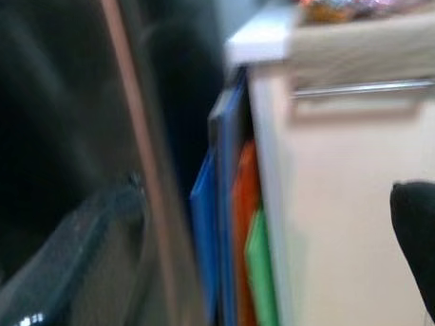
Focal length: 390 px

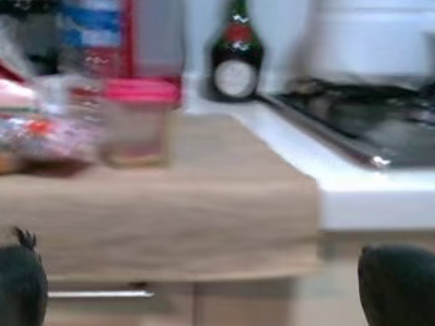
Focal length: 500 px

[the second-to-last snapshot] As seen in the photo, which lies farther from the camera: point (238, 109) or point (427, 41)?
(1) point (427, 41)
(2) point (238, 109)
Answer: (2) point (238, 109)
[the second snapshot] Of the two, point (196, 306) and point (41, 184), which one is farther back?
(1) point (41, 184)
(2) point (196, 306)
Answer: (2) point (196, 306)
